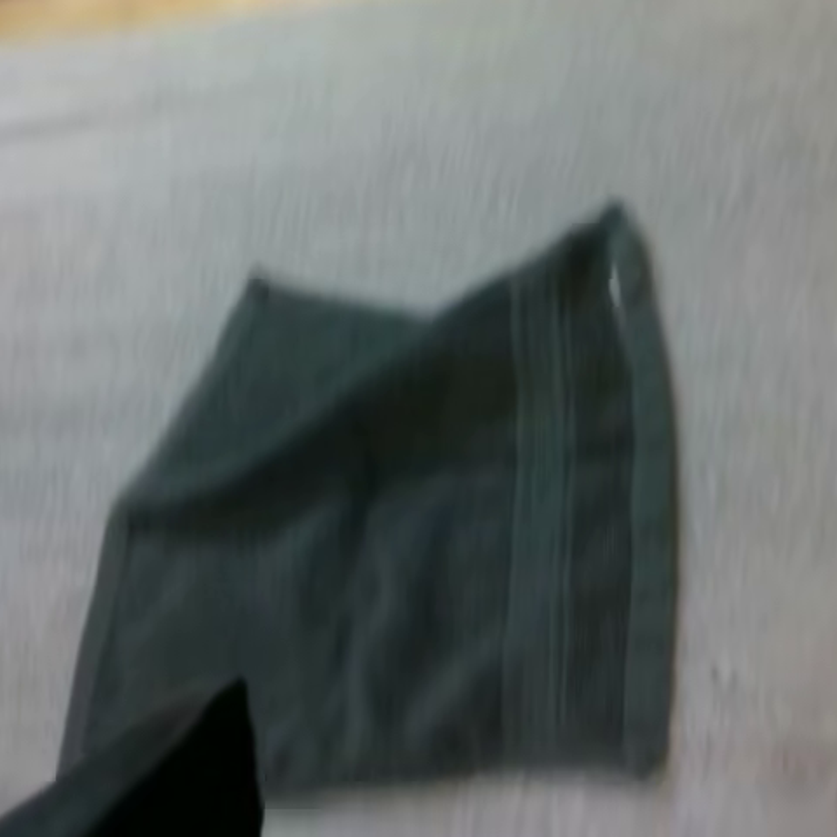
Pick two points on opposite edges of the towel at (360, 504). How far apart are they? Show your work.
Real size ≈ 21.5 cm
Edge pixels: (348, 303), (377, 783)
Size in pixels = √((377 - 348)² + (783 - 303)²) = 481 px
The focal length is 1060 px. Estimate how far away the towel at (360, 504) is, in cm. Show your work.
Depth = focal length × real size / size in pixels = 1060 × 21.5 / 481 = 47.4 cm
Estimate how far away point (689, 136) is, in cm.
48.0
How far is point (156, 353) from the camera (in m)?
0.519
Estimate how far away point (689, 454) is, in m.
0.423
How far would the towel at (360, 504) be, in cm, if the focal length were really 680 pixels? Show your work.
Depth = focal length × real size / size in pixels = 680 × 21.5 / 481 = 30.4 cm
